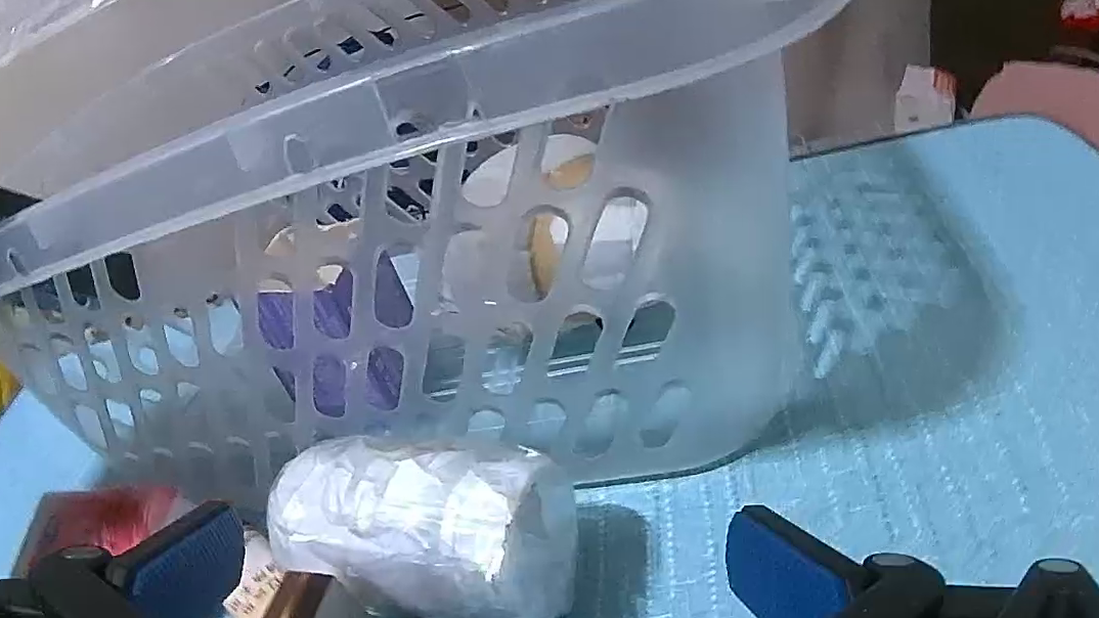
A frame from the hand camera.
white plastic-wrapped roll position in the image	(426,532)
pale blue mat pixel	(1060,363)
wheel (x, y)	Not in view.
